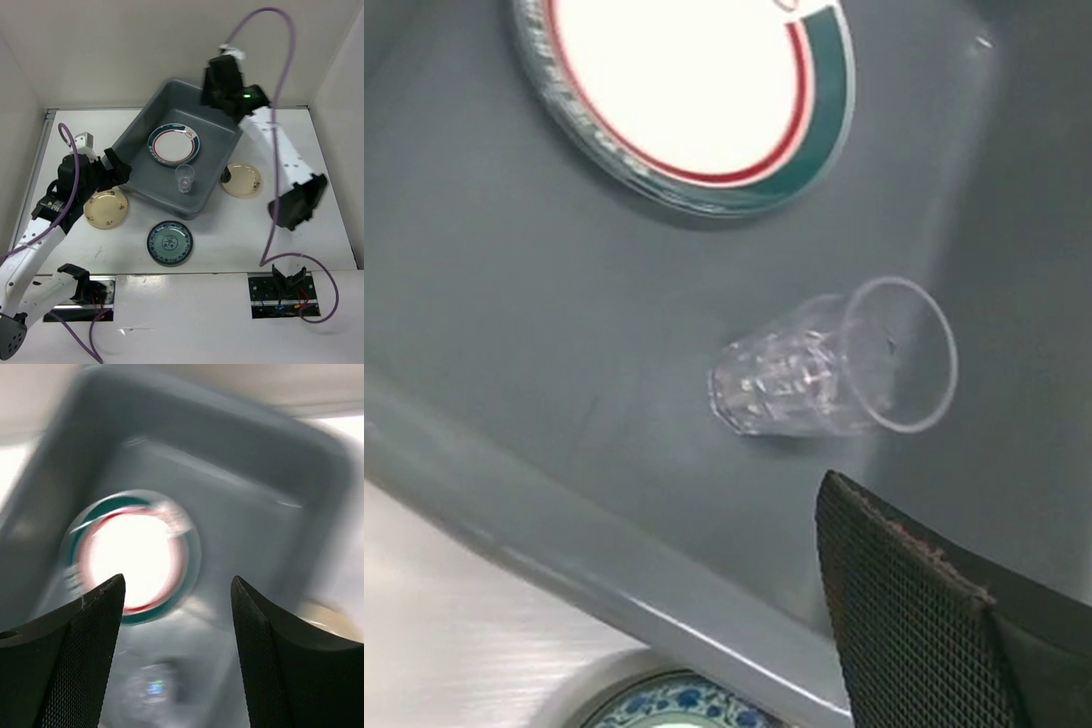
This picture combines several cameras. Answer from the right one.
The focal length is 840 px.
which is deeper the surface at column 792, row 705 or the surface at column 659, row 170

surface at column 659, row 170

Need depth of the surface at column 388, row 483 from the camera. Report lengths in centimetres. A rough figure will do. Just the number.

20

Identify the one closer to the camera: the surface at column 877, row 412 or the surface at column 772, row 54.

surface at column 877, row 412

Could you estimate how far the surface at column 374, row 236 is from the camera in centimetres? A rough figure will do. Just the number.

34

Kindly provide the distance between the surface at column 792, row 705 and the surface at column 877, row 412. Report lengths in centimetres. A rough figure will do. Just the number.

15

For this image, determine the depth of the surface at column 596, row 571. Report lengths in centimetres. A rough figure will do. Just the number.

22

